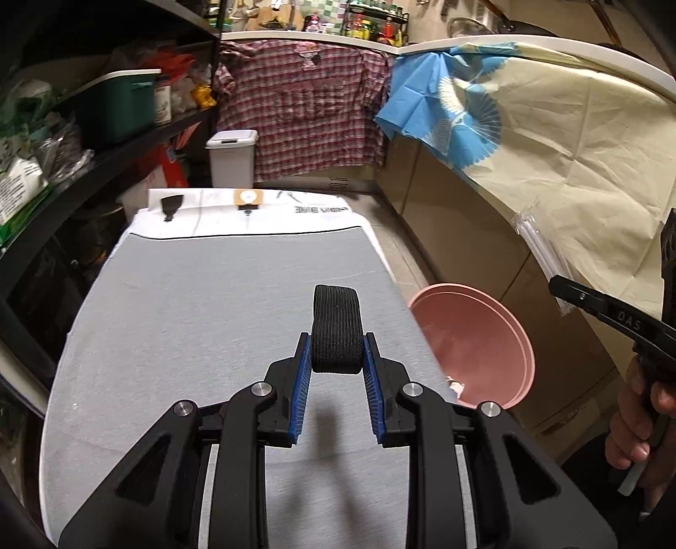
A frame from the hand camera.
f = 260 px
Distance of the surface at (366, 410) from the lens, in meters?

Close to 0.23 meters.

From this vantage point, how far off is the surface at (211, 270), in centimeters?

34 centimeters, roughly.

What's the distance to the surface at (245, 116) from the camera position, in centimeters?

96 centimeters from the camera.

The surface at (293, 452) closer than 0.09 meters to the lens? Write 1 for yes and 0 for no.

0

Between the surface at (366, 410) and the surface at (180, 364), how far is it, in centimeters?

approx 20 centimeters

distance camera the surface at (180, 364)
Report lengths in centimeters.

Its depth is about 23 centimeters.

